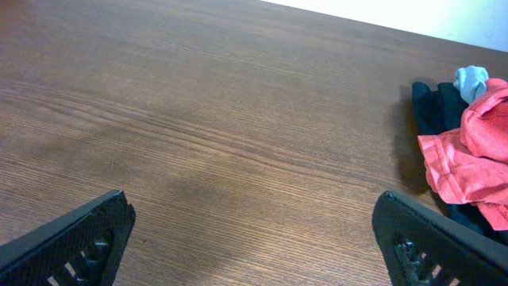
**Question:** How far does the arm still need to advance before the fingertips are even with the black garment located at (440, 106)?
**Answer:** 250mm

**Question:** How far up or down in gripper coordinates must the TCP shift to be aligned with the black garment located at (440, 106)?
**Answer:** down by 24mm

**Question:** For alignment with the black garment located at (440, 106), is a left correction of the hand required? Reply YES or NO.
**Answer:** NO

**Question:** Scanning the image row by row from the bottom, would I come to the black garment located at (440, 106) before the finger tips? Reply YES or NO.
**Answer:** NO

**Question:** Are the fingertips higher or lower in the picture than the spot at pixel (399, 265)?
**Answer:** higher

